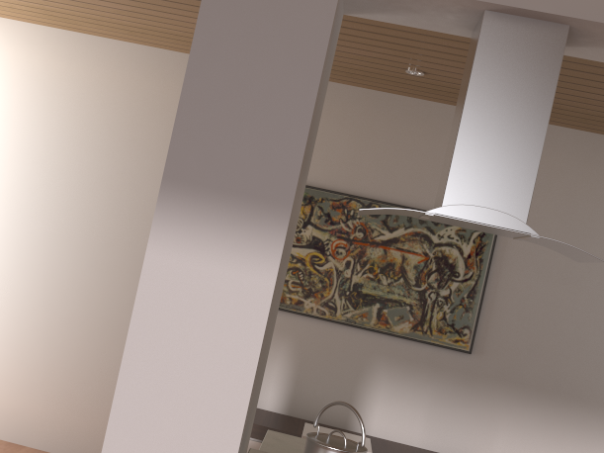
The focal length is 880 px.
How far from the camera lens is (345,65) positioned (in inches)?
198

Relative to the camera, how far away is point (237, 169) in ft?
8.51

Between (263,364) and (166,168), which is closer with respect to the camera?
(166,168)

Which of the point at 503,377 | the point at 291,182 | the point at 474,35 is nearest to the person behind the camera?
the point at 291,182

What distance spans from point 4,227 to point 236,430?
11.7ft

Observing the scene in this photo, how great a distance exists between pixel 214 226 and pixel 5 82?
362 centimetres

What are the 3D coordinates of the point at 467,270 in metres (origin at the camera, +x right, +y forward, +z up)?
(1.00, 5.45, -0.27)

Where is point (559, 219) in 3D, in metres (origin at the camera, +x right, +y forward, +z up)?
(1.55, 5.45, 0.04)

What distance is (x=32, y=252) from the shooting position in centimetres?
560

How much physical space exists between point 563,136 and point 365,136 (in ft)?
3.92

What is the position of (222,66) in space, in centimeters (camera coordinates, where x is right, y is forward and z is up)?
(-24, 261, 48)

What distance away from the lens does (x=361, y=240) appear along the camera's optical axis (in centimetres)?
548

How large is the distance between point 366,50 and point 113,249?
2.12m

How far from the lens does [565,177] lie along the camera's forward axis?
5455 mm

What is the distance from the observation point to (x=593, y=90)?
14.6 ft

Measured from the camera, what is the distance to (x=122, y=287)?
5.56 m

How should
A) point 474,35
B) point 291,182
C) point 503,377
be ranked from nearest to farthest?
point 291,182 < point 474,35 < point 503,377

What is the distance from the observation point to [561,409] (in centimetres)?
540

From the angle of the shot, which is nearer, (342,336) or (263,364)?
(263,364)

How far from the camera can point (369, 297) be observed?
5467mm

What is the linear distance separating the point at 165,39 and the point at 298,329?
1969 millimetres

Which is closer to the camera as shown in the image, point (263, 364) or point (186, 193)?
point (186, 193)

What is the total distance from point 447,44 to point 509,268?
5.95 ft
